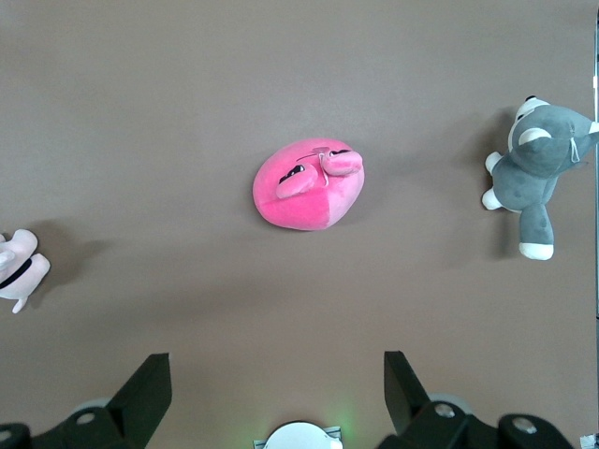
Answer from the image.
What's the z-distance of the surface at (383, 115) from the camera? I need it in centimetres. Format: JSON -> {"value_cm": 67.8}
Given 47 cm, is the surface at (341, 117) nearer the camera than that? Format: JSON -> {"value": false}
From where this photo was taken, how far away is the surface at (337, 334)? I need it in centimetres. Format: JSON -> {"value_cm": 73.5}
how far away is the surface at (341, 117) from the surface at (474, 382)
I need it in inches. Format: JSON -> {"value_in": 24.7}
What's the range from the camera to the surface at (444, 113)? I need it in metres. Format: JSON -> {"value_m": 0.686}
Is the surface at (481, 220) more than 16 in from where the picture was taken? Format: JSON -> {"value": true}
